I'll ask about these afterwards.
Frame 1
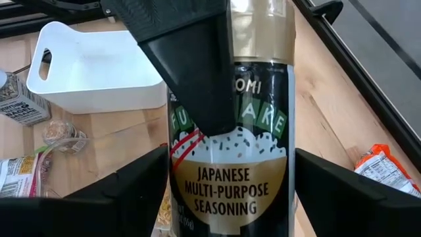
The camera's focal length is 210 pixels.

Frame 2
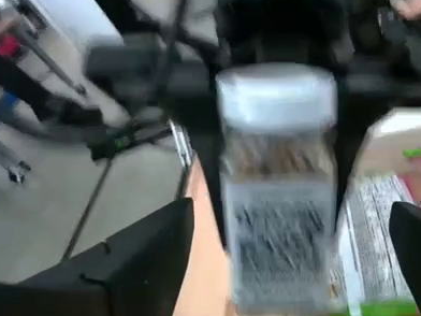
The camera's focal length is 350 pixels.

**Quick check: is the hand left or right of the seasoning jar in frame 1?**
right

